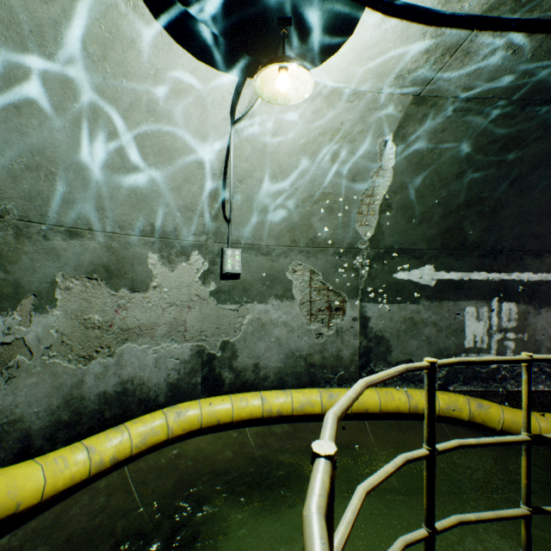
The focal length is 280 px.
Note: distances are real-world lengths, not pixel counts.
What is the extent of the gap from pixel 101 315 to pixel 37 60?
8.32 feet

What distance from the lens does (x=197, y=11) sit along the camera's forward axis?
2113mm

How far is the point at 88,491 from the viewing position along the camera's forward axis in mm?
2982

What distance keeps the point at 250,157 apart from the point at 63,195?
2.21m

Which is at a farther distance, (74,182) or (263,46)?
(74,182)

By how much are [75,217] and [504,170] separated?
5.86 m

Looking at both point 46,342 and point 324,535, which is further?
point 46,342

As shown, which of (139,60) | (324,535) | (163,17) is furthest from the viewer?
(139,60)

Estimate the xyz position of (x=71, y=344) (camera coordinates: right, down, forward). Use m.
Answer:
(-2.36, 0.80, 3.19)

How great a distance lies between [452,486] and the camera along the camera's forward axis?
11.4 feet

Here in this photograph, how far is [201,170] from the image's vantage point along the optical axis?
12.0 ft

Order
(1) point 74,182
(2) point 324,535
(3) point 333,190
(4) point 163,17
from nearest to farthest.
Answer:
(2) point 324,535 < (4) point 163,17 < (1) point 74,182 < (3) point 333,190

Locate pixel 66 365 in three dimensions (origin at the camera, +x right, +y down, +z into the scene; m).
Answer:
(-2.39, 1.03, 3.15)

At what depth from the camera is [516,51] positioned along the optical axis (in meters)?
2.44

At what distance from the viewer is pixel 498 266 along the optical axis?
495 centimetres

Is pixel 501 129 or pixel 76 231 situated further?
pixel 501 129

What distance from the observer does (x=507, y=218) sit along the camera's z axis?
468 cm

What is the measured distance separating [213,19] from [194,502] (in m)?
4.71

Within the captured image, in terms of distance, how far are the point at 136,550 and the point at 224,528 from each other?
32.4 inches

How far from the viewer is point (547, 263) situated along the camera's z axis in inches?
196

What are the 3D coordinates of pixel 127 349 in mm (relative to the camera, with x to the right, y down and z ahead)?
(-1967, 981, 3670)

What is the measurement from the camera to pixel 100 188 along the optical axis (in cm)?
313

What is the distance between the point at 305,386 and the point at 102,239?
3.85 metres
